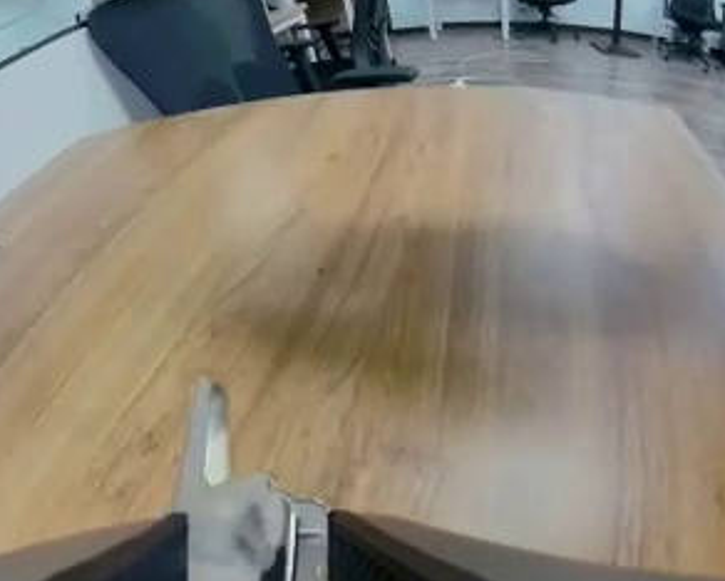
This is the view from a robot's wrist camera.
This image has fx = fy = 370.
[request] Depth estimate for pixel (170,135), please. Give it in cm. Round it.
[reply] 49 centimetres.
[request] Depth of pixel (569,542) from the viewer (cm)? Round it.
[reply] 12 centimetres.
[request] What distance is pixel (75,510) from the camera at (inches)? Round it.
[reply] 5 inches.
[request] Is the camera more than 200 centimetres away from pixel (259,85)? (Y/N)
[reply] N.
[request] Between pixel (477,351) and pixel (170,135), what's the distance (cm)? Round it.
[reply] 52 centimetres.
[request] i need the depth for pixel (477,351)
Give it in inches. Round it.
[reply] 7 inches.
